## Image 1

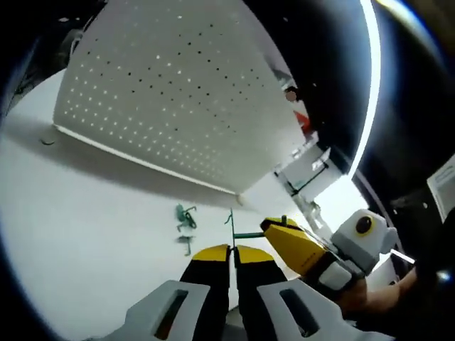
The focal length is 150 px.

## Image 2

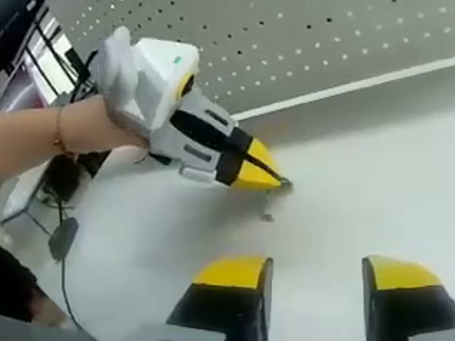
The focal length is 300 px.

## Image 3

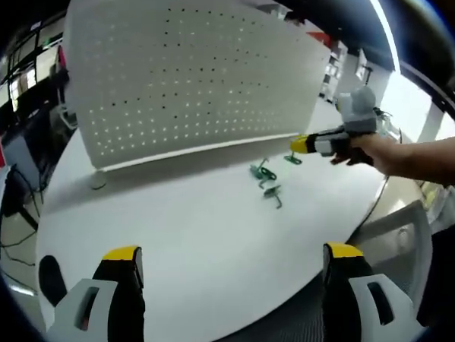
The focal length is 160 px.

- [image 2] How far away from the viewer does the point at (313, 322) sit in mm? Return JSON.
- {"value_mm": 199}
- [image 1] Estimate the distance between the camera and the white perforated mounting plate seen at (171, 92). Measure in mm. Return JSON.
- {"value_mm": 240}
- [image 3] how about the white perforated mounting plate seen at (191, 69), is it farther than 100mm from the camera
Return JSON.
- {"value": true}
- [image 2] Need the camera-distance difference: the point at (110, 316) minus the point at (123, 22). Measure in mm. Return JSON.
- {"value_mm": -67}
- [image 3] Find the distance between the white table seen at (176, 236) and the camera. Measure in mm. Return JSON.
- {"value_mm": 233}
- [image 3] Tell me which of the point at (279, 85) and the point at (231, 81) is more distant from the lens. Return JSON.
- {"value": "point at (279, 85)"}
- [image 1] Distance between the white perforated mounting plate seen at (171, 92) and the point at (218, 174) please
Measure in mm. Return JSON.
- {"value_mm": 303}
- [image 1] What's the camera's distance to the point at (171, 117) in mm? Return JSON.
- {"value_mm": 282}
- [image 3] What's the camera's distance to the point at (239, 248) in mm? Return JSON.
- {"value_mm": 232}
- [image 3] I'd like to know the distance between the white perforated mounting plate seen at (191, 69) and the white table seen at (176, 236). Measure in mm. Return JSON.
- {"value_mm": 306}
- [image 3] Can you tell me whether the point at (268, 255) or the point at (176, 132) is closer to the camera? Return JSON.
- {"value": "point at (268, 255)"}
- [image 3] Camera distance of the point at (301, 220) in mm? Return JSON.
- {"value_mm": 283}
